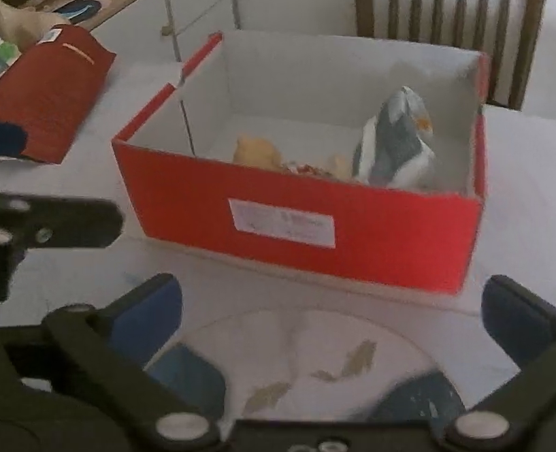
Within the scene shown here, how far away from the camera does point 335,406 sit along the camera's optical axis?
325 millimetres

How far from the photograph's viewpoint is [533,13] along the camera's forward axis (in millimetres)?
903

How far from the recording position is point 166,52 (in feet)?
3.346

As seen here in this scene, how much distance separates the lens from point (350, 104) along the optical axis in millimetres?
516

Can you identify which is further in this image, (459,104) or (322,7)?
(322,7)

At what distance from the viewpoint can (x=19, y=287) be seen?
424 mm

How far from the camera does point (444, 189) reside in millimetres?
454

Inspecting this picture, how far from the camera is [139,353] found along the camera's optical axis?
106 mm

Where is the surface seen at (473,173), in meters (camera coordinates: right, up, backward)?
(0.134, 0.035, -0.329)

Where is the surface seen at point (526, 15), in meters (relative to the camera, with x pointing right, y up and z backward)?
(0.525, 0.442, -0.917)

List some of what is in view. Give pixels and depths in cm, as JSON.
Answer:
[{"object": "grey-and-white packet", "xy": [396, 140], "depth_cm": 38.3}, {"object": "round mat", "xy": [317, 365], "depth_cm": 34.8}, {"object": "tan plush toy", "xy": [260, 149], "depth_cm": 45.2}, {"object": "red bag", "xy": [52, 85], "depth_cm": 59.6}, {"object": "red cardboard box", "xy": [304, 221], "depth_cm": 36.0}]

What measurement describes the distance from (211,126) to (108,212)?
1.177 ft

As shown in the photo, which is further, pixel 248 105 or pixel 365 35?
pixel 365 35

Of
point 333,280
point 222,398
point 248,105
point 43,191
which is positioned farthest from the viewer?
point 248,105

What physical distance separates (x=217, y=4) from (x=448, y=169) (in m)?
0.907

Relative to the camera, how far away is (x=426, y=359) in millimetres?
339

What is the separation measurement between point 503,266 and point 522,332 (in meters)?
0.314
